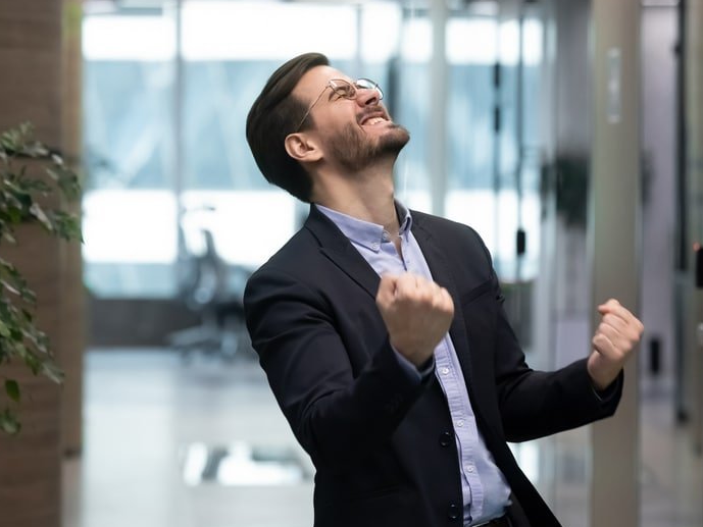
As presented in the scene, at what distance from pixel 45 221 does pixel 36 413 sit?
1049mm

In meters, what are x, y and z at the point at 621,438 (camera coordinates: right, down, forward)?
(0.72, 0.47, 3.60)

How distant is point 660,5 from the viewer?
9726 mm

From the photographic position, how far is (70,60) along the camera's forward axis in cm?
797

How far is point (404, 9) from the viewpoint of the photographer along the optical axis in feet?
33.0

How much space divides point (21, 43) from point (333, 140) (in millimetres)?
1855

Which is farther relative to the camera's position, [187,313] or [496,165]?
[187,313]

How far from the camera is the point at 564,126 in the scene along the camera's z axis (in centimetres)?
464

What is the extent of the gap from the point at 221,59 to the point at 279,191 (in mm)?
1707

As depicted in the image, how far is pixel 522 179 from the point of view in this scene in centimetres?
490

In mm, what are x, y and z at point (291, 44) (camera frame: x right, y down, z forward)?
(-620, -2264, 13975)

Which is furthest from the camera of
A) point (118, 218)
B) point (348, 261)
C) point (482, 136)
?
point (118, 218)

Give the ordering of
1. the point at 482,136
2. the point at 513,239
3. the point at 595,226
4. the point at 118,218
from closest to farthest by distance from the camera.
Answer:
the point at 595,226
the point at 513,239
the point at 482,136
the point at 118,218

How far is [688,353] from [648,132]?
3401 millimetres

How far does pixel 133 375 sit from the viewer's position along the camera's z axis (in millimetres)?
11415

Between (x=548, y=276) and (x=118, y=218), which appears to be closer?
(x=548, y=276)

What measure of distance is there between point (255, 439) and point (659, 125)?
485 centimetres

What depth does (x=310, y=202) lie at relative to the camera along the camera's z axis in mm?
2312

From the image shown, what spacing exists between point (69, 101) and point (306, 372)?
617 centimetres

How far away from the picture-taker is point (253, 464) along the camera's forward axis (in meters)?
7.38

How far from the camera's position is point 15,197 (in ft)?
10.00

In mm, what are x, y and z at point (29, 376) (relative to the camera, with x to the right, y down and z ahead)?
(-944, 332, 3984)
